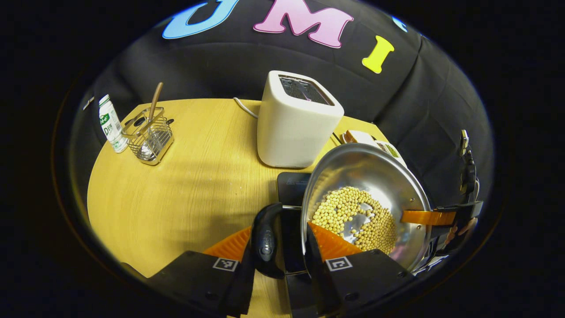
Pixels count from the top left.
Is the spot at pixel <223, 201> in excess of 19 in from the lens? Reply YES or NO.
NO.
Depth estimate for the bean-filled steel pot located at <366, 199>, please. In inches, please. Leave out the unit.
8.6
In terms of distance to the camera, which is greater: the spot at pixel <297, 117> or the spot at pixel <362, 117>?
spot at pixel <362, 117>
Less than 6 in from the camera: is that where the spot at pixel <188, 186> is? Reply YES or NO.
NO.
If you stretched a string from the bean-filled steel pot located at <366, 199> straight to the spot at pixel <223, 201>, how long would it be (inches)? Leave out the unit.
10.1
